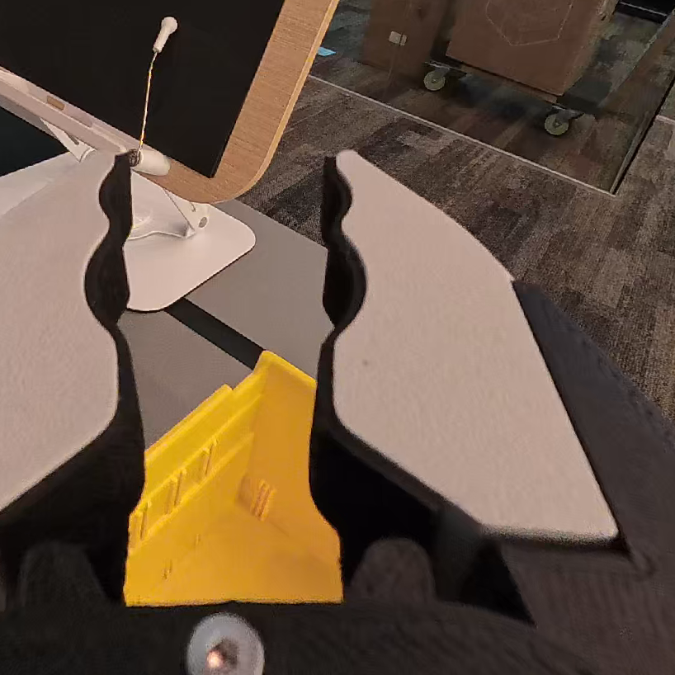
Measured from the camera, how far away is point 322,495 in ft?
0.276

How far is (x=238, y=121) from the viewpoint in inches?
15.17

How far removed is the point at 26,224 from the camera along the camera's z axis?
0.320 ft

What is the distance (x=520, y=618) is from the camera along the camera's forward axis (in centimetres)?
6.6

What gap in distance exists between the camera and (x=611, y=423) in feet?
0.271

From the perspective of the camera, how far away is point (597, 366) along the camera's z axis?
0.089 metres
